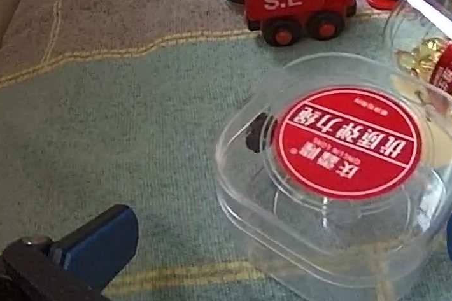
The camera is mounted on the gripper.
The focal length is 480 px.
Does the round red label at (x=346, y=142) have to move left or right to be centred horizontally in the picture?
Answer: left
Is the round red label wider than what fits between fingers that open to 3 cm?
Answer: yes
